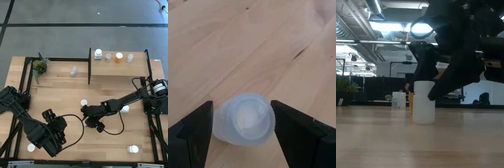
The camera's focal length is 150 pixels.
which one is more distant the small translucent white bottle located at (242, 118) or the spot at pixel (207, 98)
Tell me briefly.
Farther: the spot at pixel (207, 98)

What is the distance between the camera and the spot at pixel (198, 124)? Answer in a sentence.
I'd say 2.7in.

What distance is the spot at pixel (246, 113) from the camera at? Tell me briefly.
Estimated at 3.6in.

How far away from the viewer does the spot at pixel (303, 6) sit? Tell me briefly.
About 9.3in.

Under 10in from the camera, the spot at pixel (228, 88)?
Yes

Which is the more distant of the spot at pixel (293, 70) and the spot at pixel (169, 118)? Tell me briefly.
The spot at pixel (293, 70), by depth.

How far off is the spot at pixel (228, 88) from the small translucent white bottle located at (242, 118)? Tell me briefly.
Close to 2.7in.

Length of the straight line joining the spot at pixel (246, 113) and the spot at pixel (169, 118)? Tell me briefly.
Somewhere around 3.0in.

